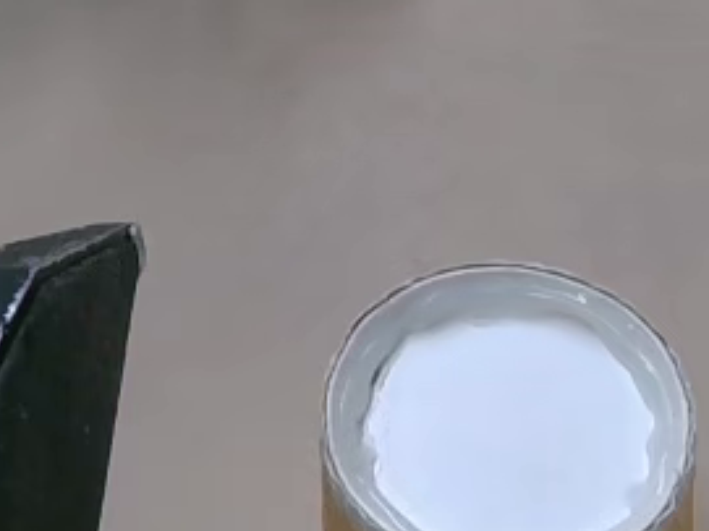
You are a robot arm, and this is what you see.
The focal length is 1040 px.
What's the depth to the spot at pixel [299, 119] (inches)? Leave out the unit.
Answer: 12.2
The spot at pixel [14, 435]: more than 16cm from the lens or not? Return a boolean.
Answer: False
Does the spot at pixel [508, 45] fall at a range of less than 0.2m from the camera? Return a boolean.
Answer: False
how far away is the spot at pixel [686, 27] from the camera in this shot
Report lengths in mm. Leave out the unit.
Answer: 321
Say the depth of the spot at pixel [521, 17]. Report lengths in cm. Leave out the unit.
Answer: 33.3
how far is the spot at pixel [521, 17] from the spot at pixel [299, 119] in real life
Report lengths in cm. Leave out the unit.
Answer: 8.4
